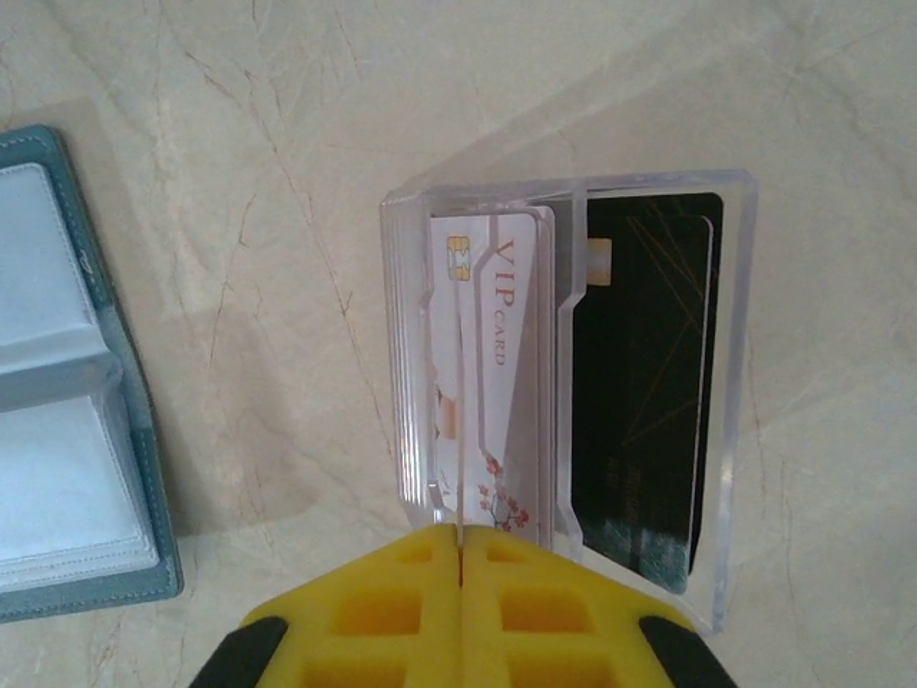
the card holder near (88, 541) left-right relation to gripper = Left.
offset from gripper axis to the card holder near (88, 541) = Left 0.121 metres and down 0.066 metres.
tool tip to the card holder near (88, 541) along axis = 0.067 metres.
